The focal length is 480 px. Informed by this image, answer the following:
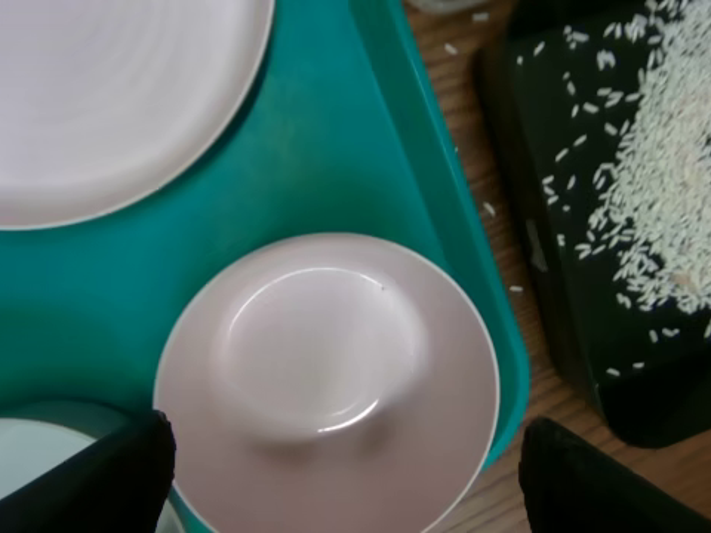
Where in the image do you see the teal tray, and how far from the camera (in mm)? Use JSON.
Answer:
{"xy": [22, 310], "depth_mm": 192}

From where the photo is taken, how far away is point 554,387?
9.13 inches

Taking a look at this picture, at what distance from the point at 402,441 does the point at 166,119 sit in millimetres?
162

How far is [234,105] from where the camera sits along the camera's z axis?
177mm

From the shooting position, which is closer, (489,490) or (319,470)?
(319,470)

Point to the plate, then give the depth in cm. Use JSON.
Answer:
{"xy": [37, 89], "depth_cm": 18.4}

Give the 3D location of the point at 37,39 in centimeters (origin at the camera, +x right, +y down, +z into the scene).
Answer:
(-12.2, -8.8, 18.2)

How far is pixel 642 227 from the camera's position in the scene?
0.23m

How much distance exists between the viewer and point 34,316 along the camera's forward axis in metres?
0.19

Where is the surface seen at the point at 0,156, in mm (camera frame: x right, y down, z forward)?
(-139, -43, 184)

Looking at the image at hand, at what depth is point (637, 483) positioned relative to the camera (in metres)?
0.07

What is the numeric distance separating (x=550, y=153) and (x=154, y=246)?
176 mm

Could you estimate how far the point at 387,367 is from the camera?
0.21 m

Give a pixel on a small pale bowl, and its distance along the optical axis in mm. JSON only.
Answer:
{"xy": [325, 369], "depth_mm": 210}

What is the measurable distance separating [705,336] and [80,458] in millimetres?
271

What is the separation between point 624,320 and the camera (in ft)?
0.76

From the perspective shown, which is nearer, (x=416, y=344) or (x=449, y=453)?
(x=449, y=453)

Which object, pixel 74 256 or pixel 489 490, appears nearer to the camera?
pixel 74 256

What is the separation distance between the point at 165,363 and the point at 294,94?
11.8 centimetres

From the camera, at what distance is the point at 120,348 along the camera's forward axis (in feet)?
0.65
